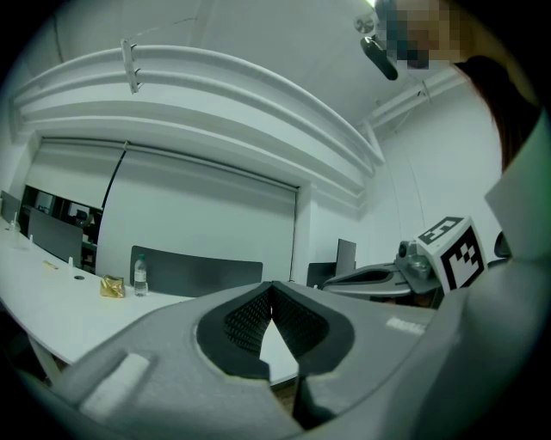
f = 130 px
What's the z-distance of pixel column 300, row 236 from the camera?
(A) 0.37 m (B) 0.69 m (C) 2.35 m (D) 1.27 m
D

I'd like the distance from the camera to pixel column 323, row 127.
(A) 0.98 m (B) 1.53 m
B

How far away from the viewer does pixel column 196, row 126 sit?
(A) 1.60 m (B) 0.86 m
B

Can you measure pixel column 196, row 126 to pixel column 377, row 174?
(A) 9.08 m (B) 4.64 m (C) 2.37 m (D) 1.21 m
C

